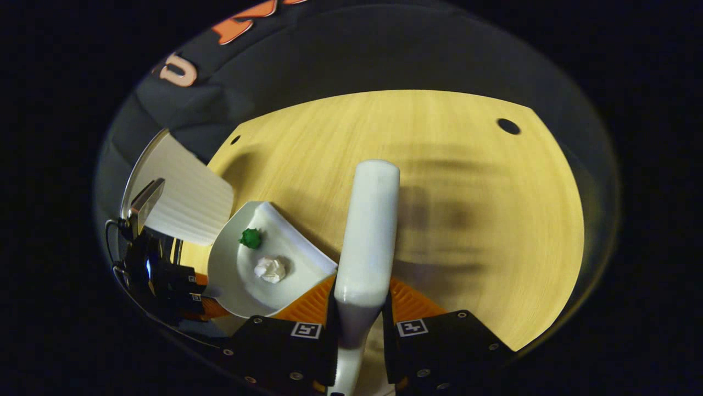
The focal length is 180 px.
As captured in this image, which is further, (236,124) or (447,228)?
(236,124)

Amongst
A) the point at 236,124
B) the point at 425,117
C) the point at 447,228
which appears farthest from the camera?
the point at 236,124

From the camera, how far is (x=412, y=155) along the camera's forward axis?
24.4 centimetres

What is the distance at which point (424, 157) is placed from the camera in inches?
9.31

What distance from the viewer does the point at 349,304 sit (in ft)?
0.319

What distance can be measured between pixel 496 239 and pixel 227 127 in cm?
78.9

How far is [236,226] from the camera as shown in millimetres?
253

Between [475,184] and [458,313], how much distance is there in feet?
0.642

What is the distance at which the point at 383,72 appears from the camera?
28.4 centimetres

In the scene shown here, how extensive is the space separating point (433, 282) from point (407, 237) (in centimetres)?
6.8

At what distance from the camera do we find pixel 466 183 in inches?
7.89

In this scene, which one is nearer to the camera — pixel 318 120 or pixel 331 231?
pixel 331 231

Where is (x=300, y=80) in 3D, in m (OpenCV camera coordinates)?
(-0.134, -0.352, 0.333)

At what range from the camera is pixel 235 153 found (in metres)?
0.428

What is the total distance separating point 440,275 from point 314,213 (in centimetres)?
19.0

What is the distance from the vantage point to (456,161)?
0.218 m

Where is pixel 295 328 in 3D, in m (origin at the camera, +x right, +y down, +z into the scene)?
(-0.028, 0.071, 0.062)

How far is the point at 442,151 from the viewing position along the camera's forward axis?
9.14 inches

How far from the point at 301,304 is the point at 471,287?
0.578 feet

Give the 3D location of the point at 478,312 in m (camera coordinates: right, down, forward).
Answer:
(0.144, 0.142, 0.123)

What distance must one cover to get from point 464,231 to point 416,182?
0.312 feet

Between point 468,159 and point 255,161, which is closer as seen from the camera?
point 468,159

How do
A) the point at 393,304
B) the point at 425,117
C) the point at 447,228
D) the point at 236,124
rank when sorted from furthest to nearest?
1. the point at 236,124
2. the point at 425,117
3. the point at 447,228
4. the point at 393,304
